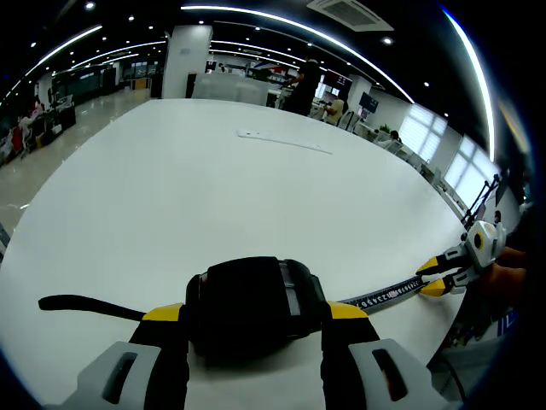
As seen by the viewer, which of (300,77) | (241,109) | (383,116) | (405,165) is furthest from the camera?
(383,116)

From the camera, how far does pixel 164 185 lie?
0.23 m

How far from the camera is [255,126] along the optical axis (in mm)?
520

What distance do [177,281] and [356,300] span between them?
184 mm

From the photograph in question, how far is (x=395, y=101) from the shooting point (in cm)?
382.2

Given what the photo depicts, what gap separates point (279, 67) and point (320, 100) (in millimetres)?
2834

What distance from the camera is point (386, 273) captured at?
209 mm

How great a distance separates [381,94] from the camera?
163.79 inches

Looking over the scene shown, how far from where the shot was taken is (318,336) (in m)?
0.14

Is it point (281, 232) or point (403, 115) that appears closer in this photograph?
point (281, 232)

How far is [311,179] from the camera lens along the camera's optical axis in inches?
13.46

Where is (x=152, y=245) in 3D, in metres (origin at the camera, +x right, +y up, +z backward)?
(-0.115, -0.031, -0.161)

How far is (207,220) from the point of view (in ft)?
0.67

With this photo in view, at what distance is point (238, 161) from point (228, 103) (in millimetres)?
627

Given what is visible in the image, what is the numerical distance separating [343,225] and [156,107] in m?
0.79

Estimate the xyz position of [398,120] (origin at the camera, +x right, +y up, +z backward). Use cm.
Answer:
(429.3, 300.0, -390.5)

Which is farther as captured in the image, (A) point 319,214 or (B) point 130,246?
(A) point 319,214

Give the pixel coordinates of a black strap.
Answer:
(85, 305)
